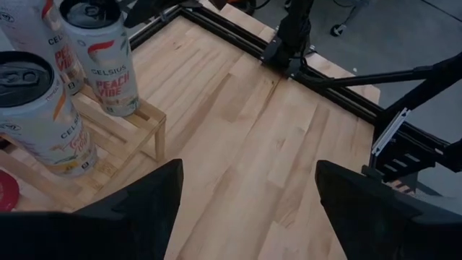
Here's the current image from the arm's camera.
Query: Should the gripper head right in the camera's view if it wants to get sideways closer to the white canned beverage @ (40, 119)?
Result: no
Query: Discarding the one that sits lower in the picture, which of the silver can @ (31, 24) or the white canned beverage @ (40, 119) is kept?
Result: the silver can
Query: Reading the photo as a north-up map, which of the silver can @ (31, 24) or the white canned beverage @ (40, 119) would you reach first when walking in from its northern edge?
Result: the silver can
